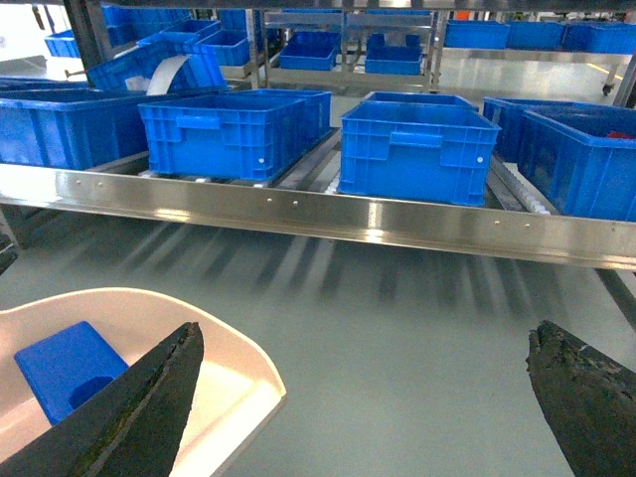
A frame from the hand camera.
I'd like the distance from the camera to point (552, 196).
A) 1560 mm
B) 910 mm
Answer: B
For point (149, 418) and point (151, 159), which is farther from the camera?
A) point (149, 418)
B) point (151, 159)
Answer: B
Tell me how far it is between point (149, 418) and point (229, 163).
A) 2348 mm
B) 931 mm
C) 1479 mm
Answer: B
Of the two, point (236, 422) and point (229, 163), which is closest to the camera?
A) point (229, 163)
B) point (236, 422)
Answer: B
